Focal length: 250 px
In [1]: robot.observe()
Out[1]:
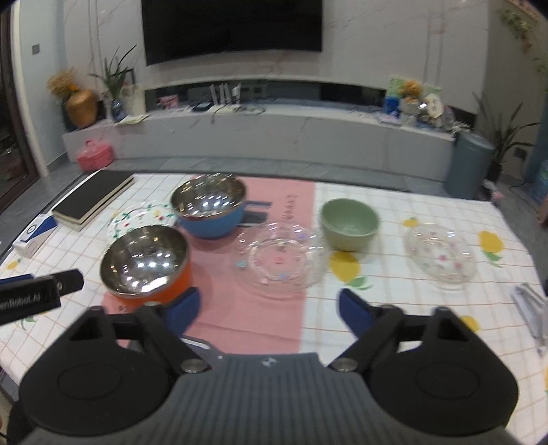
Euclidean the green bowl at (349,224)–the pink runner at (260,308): 21.3 centimeters
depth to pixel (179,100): 172.8 centimeters
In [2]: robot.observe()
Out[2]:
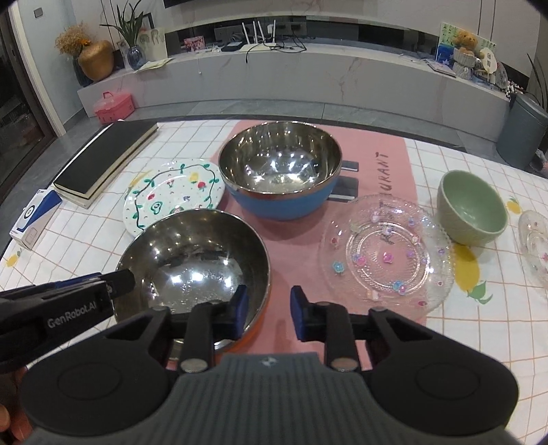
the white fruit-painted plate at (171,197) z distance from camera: 33.2 centimeters
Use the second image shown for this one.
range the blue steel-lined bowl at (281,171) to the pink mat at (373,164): 15.2 centimeters
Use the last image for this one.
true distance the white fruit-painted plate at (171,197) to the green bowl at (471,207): 40.1 centimeters
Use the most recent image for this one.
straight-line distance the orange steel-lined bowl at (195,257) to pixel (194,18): 182.1 centimeters
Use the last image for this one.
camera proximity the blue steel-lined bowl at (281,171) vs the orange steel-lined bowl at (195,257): The orange steel-lined bowl
